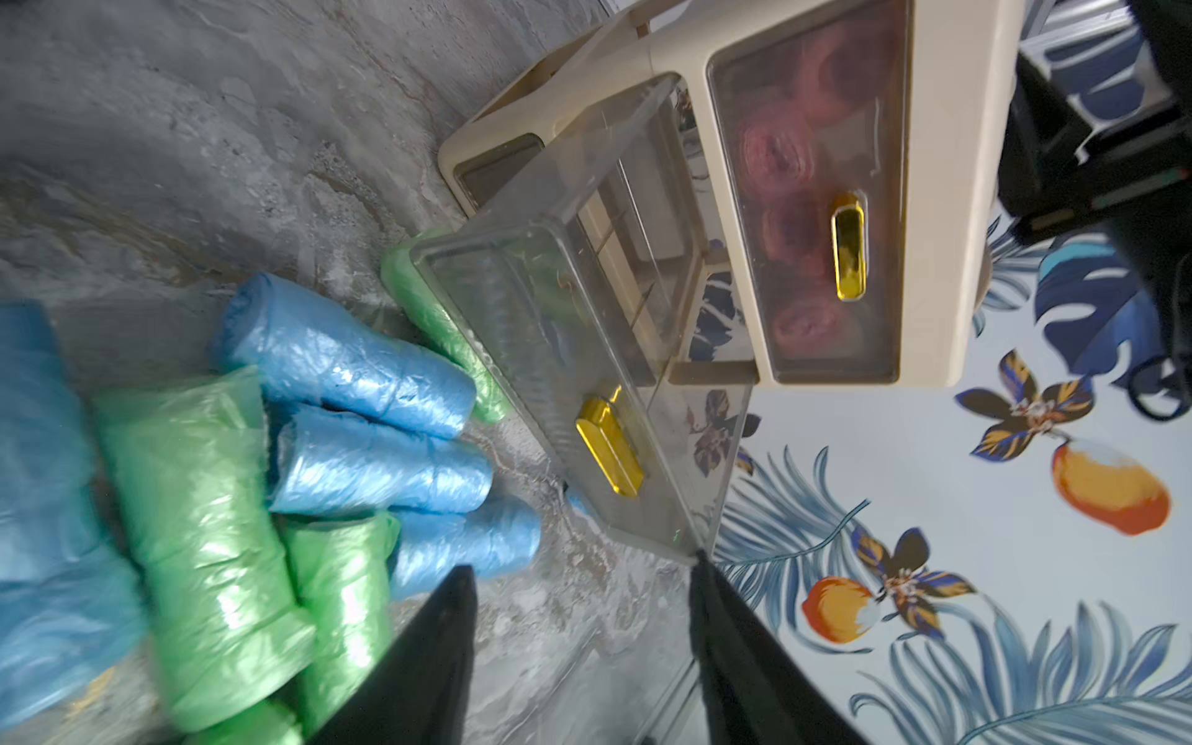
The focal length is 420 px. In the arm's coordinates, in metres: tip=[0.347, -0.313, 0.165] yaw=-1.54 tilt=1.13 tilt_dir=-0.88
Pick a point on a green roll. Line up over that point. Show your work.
Green roll: at (180, 436)
Where the gripper would land: (309, 516)
Offset right in the picture ≈ -0.041 m
Offset up in the picture ≈ 0.031 m
Picture right, in the arm's axes = (cos(yaw), sin(yaw)) = (cos(-1.54), sin(-1.54)) = (0.031, -1.000)
Picture up, in the arm's axes = (-sin(yaw), cos(yaw)) = (1.000, 0.031)
Move = offset right * picture right + offset up * picture up = -0.041 * (0.031, -1.000) + 0.031 * (1.000, 0.031) = (0.030, 0.042) m
Target = tip + move = (0.347, -0.313) + (0.030, 0.042) = (0.377, -0.271) m
Length of the move = sqrt(0.030^2 + 0.042^2) = 0.052 m
Already lined up (within 0.02 m)? 0.052 >= 0.02, so no
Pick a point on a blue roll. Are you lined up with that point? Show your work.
Blue roll: at (325, 361)
Where the gripper would land: (309, 516)
Offset right in the picture ≈ -0.002 m
Offset up in the picture ≈ 0.056 m
Picture right, in the arm's axes = (cos(yaw), sin(yaw)) = (cos(-1.54), sin(-1.54)) = (0.031, -1.000)
Picture up, in the arm's axes = (-sin(yaw), cos(yaw)) = (1.000, 0.031)
Move = offset right * picture right + offset up * picture up = -0.002 * (0.031, -1.000) + 0.056 * (1.000, 0.031) = (0.056, 0.004) m
Target = tip + move = (0.347, -0.313) + (0.056, 0.004) = (0.403, -0.309) m
Length of the move = sqrt(0.056^2 + 0.004^2) = 0.056 m
Lined up (within 0.02 m)? 0.056 >= 0.02, so no
